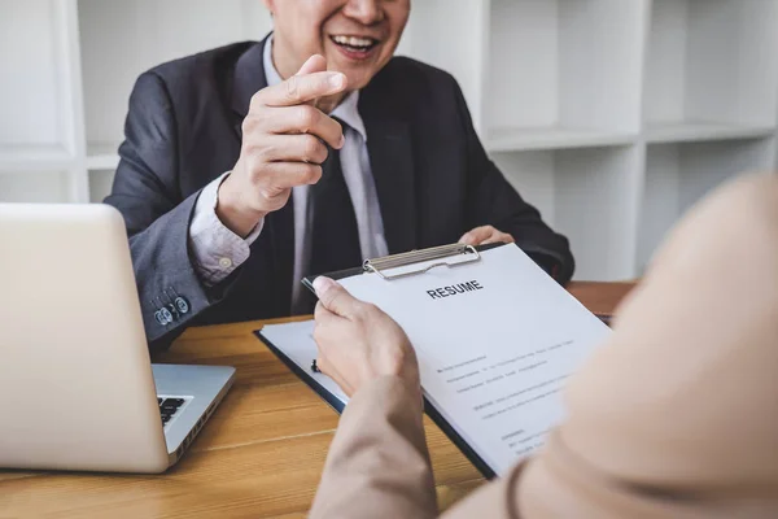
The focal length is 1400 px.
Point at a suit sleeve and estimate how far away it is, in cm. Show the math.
Position in the image: (157, 216)
Endpoints: (141, 75), (167, 345)
Span in the image = sqrt((167 - 141)^2 + (345 - 75)^2) = 271 px
Physical span ≈ 33.8 cm
Distance = focal length * physical span / span in the image = 1400 * 33.8 / 271 = 174.6 cm
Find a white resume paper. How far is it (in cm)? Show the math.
Position in the image: (489, 347)
Endpoints: (362, 274), (562, 401)
Span in the image = sqrt((562 - 362)^2 + (401 - 274)^2) = 237 px
Physical span ≈ 21.3 cm
Distance = focal length * physical span / span in the image = 1400 * 21.3 / 237 = 125.8 cm
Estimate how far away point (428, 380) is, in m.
1.20
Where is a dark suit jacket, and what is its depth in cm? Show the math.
Position in the image: (210, 143)
Endpoints: (113, 190), (498, 174)
Span in the image = sqrt((498 - 113)^2 + (190 - 174)^2) = 385 px
Physical span ≈ 52.0 cm
Distance = focal length * physical span / span in the image = 1400 * 52.0 / 385 = 189.1 cm
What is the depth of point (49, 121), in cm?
237.3
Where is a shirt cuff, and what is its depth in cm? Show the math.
Position in the image: (217, 238)
Endpoints: (209, 183), (222, 280)
Span in the image = sqrt((222 - 209)^2 + (280 - 183)^2) = 98 px
Physical span ≈ 10.8 cm
Distance = focal length * physical span / span in the image = 1400 * 10.8 / 98 = 154.3 cm
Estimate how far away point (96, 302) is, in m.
1.19
